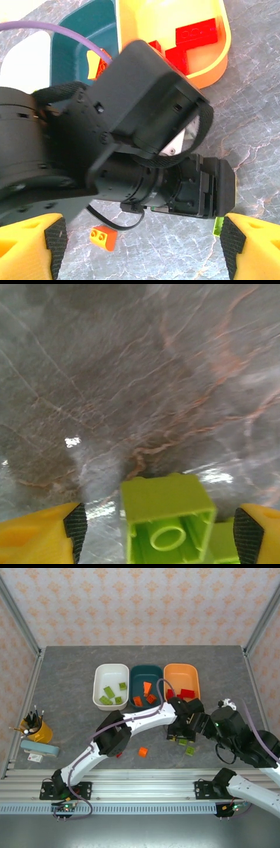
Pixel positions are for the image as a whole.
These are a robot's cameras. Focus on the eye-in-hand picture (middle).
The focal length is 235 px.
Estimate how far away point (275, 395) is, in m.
0.094
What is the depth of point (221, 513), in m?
0.124
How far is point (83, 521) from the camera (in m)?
0.091
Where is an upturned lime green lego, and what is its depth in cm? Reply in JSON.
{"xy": [166, 522], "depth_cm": 8.8}
